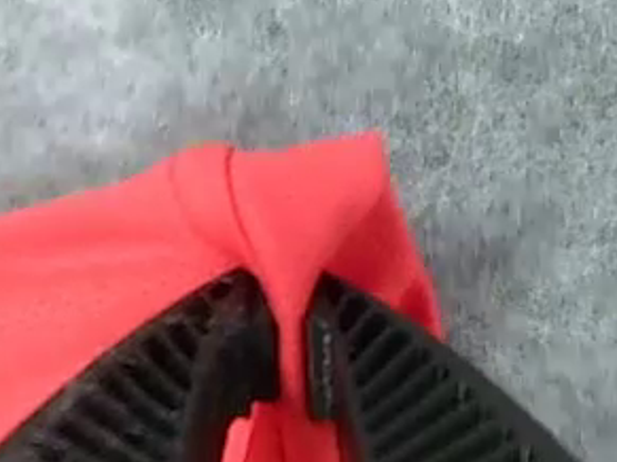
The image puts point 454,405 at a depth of 4 in.
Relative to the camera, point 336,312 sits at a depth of 5 in.
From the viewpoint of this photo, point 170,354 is 5 in away.
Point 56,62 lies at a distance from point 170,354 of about 3 in.
